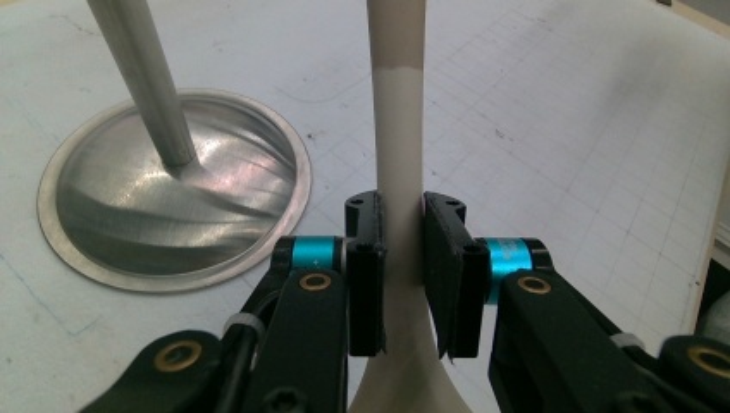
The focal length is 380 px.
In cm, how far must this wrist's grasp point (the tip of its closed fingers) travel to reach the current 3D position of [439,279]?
2.9

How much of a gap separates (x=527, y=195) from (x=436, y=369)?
0.616 ft

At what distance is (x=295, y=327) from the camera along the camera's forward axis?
2.27 inches

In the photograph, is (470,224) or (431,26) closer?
(470,224)

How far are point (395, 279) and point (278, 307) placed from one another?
0.162 feet

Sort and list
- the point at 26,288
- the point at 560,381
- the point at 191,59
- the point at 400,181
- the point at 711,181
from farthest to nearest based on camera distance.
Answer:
1. the point at 711,181
2. the point at 191,59
3. the point at 26,288
4. the point at 400,181
5. the point at 560,381

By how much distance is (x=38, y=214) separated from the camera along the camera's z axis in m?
0.193

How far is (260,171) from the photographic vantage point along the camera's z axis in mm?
228

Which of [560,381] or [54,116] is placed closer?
[560,381]

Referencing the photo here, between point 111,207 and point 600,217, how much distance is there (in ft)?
1.004

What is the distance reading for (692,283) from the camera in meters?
0.244

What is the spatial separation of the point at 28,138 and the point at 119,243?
10.2 centimetres

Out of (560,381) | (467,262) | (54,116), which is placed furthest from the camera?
(54,116)

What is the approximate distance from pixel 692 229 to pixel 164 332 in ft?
1.147

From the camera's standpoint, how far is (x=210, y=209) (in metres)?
0.207

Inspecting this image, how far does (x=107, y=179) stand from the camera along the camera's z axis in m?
0.207

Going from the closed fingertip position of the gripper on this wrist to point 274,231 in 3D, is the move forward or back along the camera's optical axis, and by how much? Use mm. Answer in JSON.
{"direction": "forward", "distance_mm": 97}

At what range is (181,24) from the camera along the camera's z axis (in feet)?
0.983

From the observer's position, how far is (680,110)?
35.3 cm

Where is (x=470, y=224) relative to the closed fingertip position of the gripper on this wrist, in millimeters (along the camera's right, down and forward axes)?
(58, 4, 125)

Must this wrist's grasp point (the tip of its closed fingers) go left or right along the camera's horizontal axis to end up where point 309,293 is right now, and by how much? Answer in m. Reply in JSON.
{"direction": "left", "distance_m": 0.019}

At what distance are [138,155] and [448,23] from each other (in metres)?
0.301

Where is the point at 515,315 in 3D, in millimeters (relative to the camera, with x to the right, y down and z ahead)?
(26, 19, 63)

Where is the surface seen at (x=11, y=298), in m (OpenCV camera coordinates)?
(-0.165, 0.043, 0.173)

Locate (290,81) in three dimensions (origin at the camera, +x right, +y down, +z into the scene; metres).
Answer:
(-0.057, -0.095, 0.284)

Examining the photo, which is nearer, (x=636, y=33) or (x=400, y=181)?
(x=400, y=181)

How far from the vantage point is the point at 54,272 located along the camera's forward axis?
182 mm
